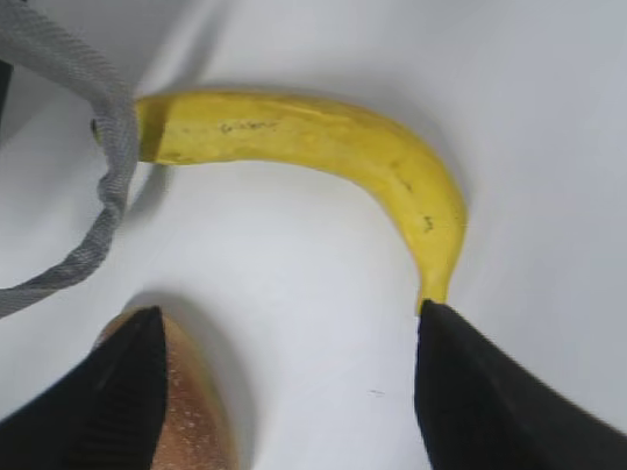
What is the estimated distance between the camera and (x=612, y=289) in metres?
0.282

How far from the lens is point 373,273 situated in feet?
1.004

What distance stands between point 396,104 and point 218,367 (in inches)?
6.96

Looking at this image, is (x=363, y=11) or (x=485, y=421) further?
(x=363, y=11)

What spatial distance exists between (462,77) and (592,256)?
0.355 ft

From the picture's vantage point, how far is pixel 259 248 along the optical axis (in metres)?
0.318

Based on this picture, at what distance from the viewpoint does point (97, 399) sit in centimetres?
8.3

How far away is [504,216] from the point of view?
0.952 feet

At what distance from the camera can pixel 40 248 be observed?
0.338 metres

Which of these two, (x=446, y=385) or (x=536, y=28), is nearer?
(x=446, y=385)

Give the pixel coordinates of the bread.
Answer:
[198,447]

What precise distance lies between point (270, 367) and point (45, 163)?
0.174m

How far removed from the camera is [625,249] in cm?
27.9

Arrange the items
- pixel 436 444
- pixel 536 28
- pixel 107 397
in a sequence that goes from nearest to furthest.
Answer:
pixel 107 397 → pixel 436 444 → pixel 536 28

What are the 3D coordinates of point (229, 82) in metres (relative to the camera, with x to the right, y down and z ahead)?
(-0.045, -0.083, 0.306)

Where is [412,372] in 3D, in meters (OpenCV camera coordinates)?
(0.052, 0.073, 0.305)

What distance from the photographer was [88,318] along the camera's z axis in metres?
0.343

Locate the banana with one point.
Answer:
[315,146]

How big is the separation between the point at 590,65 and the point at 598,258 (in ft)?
0.303
